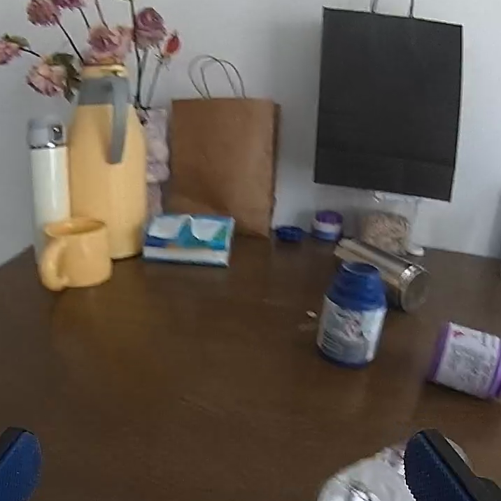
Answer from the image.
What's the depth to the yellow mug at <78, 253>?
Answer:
The yellow mug at <78, 253> appears at a camera distance of 55.3 centimetres.
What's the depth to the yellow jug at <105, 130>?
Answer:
The yellow jug at <105, 130> appears at a camera distance of 57.6 centimetres.
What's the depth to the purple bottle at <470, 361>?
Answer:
The purple bottle at <470, 361> appears at a camera distance of 35.6 centimetres.
